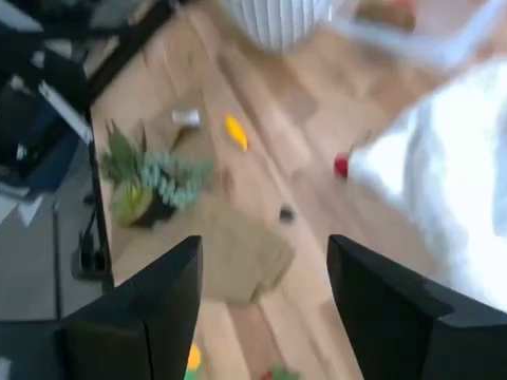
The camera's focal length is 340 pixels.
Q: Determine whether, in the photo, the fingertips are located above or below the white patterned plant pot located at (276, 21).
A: Below.
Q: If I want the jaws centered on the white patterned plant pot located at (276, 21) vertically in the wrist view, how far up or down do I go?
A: Up 104 mm.
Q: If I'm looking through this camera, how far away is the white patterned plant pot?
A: 429 mm.
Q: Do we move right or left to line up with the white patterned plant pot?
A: Right.
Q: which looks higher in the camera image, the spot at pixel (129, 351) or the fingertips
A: The fingertips.
